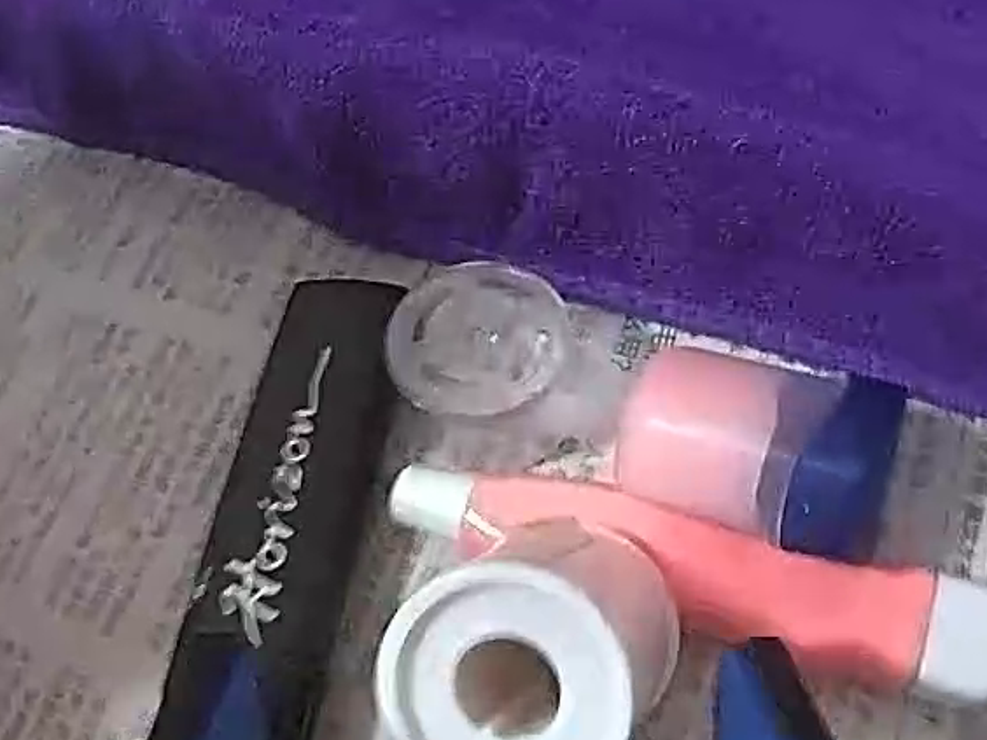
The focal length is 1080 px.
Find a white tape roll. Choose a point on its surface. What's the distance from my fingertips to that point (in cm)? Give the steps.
Where the fingertips would meet: pixel (499, 680), depth ≈ 12.9 cm
White tape roll: pixel (520, 667), depth ≈ 11.4 cm
Ahead = object depth − fingertip depth = 11.4 − 12.9 = -1.5 cm
Right of the fingertips ≈ 0.2 cm
Down from the fingertips ≈ -0.6 cm
Distance = √(ahead² + right² + down²) = √((-1.5)² + 0.2² + (-0.6)²) = 1.6 cm
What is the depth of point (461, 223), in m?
0.168
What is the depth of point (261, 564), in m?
0.144
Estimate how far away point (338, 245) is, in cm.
18.4
